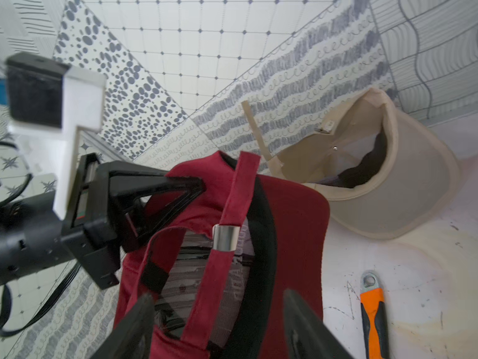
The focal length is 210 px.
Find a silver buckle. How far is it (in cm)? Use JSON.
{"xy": [225, 233], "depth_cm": 15.1}
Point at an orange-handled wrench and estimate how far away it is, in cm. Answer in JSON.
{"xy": [371, 297], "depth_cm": 29.4}
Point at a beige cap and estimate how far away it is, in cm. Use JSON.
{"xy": [381, 208], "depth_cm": 33.6}
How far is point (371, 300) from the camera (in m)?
0.292
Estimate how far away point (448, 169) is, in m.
0.283
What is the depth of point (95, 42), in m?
0.499
